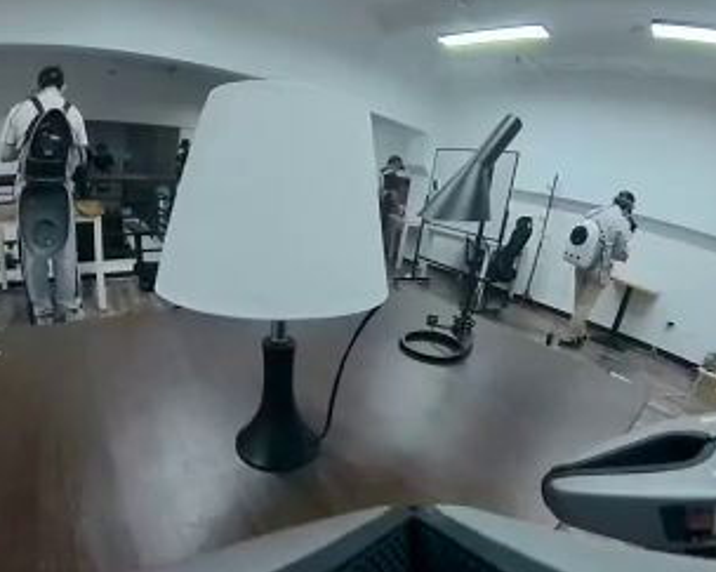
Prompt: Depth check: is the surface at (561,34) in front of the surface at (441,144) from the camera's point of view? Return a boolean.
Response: True

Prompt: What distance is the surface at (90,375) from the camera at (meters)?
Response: Roughly 0.46 m from the viewpoint.

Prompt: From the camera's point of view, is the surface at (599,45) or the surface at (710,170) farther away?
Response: It would be the surface at (599,45).

